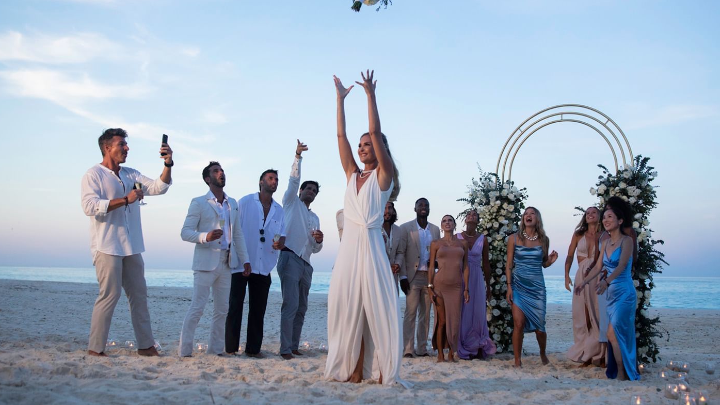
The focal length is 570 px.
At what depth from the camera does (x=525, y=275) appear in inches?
322

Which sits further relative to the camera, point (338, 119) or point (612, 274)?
point (612, 274)

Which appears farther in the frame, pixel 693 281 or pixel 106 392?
pixel 693 281

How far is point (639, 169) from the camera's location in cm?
869

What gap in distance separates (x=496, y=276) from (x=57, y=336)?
6.76 metres

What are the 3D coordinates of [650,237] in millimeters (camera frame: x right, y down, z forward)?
(4287, 518, 8450)

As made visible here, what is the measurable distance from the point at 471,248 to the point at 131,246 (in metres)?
5.10

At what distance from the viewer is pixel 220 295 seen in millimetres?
7422

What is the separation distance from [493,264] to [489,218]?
2.59 ft

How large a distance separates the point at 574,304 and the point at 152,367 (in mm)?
5959

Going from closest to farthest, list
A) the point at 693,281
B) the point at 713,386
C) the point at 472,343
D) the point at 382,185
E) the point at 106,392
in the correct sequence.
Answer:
the point at 106,392 → the point at 382,185 → the point at 713,386 → the point at 472,343 → the point at 693,281

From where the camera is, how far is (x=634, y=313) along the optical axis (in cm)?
693

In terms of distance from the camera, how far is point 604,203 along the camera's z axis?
8.75 meters

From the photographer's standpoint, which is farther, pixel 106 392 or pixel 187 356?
pixel 187 356

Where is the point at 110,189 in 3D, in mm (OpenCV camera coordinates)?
(-2849, -155, 6578)

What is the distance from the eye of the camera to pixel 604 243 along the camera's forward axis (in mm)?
7359

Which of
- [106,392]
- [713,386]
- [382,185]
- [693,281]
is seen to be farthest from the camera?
[693,281]

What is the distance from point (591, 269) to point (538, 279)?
0.72 metres

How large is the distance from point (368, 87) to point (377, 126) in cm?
37

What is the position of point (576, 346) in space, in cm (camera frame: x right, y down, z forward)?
(312, 207, 829)

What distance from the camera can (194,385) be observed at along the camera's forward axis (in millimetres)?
4781

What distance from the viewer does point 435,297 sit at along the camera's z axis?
8544 mm

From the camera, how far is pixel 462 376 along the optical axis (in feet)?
21.6
